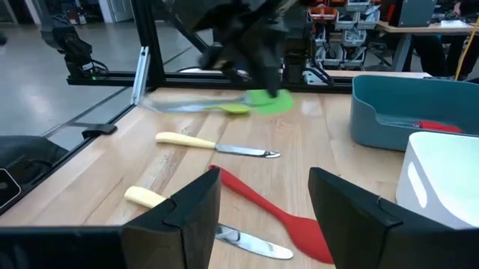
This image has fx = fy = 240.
How far ahead, along the approach direction, is the red spoon from the gripper fingers?
A. 1.2 cm
B. 2.6 cm
C. 11.7 cm
D. 5.5 cm
Answer: C.
Vertically, in the tool's frame, how far is it from the tool tip's line to the red spoon?
A. down: 13.6 cm
B. up: 13.6 cm
Answer: A.
